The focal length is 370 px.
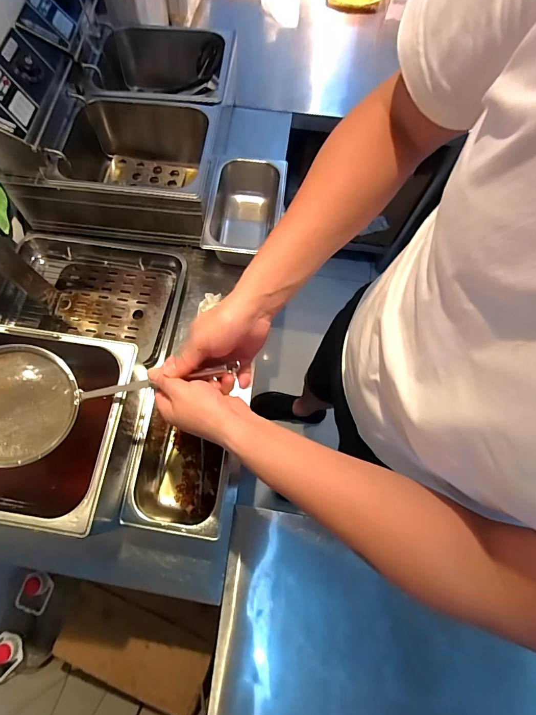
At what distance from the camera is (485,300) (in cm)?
26.9

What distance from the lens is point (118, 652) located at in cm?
92.6

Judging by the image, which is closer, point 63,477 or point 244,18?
point 63,477

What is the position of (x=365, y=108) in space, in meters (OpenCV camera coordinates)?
(0.094, -0.260, 0.394)

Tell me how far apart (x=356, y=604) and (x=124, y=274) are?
759 millimetres

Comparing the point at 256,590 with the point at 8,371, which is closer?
the point at 8,371

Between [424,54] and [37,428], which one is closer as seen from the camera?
[424,54]

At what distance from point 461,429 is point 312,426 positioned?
4.171 feet

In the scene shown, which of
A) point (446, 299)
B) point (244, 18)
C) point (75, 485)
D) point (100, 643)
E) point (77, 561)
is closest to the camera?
point (446, 299)

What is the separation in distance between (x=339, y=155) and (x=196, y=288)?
1.607 ft

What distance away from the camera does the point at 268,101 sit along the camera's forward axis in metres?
1.035

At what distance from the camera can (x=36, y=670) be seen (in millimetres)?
1039

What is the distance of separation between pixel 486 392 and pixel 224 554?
0.542 metres

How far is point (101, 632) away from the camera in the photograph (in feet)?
3.021

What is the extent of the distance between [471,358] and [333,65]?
4.345ft

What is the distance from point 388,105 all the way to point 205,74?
0.782 metres

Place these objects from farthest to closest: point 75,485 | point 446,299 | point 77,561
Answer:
point 77,561
point 75,485
point 446,299

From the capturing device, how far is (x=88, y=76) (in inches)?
30.73

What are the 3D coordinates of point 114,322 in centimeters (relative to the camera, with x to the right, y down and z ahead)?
(-32.2, -7.5, 71.8)

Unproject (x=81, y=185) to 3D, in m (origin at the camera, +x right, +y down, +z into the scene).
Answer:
(-0.380, -0.347, 0.691)

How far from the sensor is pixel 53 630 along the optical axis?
1163 mm

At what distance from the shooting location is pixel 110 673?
2.993 feet

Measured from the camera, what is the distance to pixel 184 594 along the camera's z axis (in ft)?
2.030
